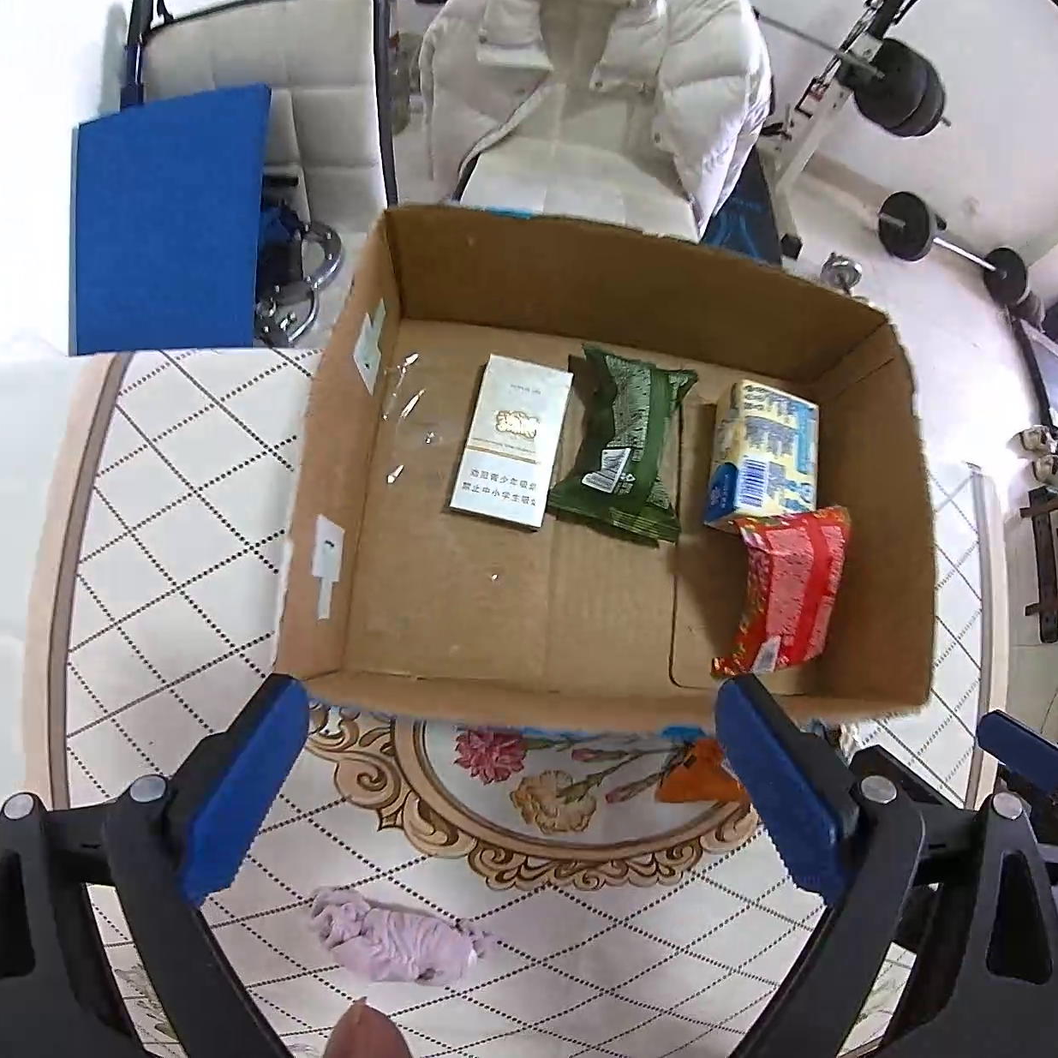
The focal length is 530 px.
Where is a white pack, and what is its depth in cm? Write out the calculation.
Location: (512, 446)
Edge pixels: (470, 430), (556, 452)
Span in the image = √((556 - 470)² + (452 - 430)²) = 89 px
Actual span ≈ 5.3 cm
Depth = focal length × actual span / span in the image = 530 × 5.3 / 89 = 31.6 cm
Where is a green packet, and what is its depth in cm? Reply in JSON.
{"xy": [622, 451], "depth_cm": 29.3}
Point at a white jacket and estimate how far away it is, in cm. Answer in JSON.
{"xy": [601, 80], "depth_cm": 64.3}
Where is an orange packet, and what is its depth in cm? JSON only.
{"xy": [695, 780], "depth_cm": 29.2}
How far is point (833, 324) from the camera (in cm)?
28.0
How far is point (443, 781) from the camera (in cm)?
28.4
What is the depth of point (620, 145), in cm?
77.0
